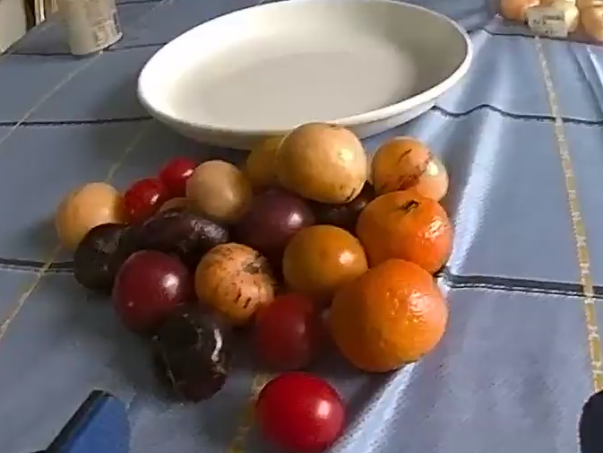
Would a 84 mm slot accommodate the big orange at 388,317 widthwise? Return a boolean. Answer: true
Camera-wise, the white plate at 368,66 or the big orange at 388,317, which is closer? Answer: The big orange.
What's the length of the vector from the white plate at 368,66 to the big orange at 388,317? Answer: About 282 mm.
